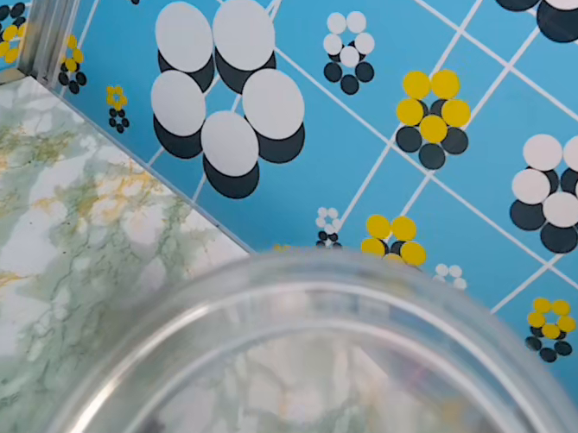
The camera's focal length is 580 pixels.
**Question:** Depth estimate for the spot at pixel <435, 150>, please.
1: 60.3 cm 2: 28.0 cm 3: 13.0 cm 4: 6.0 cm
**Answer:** 1

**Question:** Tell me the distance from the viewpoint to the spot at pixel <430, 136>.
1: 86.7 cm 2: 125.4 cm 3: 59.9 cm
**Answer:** 3

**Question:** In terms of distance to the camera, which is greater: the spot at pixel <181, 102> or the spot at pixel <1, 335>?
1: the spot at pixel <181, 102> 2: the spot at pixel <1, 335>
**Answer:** 1

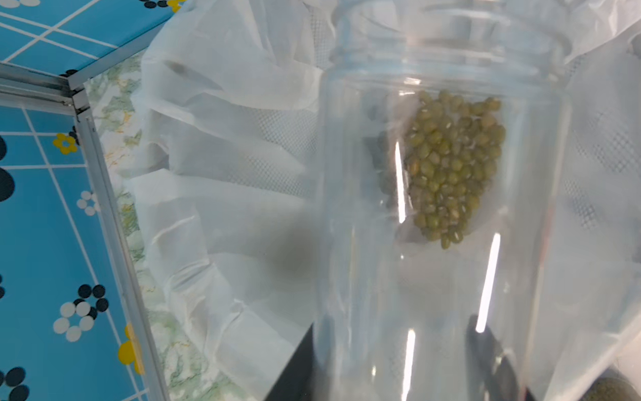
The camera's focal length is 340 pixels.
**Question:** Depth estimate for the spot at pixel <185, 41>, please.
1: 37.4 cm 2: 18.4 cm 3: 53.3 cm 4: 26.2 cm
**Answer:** 2

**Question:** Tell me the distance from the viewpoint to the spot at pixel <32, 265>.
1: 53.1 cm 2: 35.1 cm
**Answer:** 1

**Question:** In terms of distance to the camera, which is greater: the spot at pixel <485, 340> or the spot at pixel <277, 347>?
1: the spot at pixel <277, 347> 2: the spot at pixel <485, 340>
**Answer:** 1

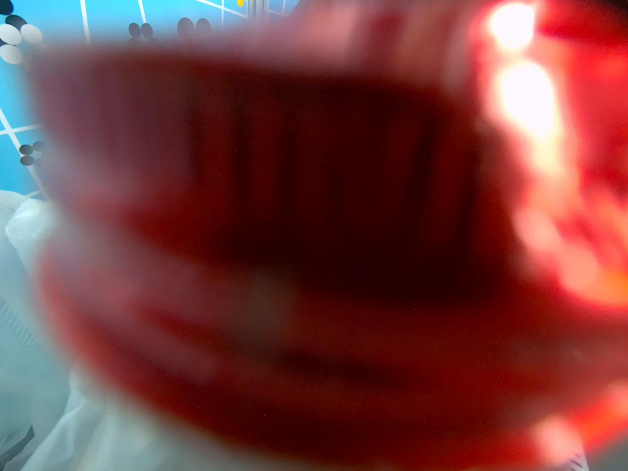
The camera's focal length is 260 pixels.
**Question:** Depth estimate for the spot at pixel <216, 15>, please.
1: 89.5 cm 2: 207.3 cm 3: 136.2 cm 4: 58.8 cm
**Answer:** 4

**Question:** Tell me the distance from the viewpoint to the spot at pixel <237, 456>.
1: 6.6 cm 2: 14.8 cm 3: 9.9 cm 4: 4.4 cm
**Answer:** 1

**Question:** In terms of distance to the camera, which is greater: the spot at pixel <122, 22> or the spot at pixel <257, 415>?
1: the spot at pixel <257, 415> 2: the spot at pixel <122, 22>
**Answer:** 2

